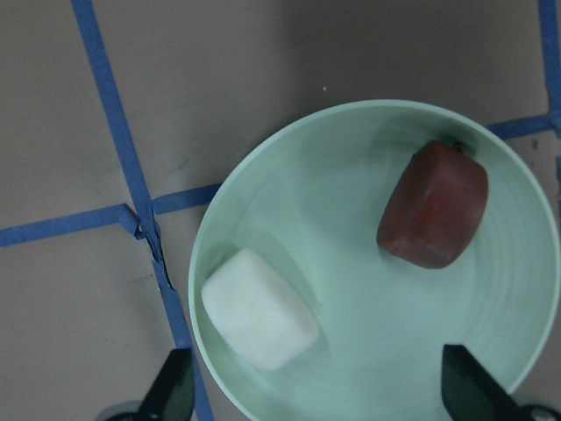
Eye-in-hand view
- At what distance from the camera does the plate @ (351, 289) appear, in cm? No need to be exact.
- 23cm
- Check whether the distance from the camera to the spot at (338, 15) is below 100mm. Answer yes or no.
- no
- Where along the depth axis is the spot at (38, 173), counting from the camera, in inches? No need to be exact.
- 8in
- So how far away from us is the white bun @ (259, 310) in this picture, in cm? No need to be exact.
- 20cm
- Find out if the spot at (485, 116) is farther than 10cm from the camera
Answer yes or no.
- yes
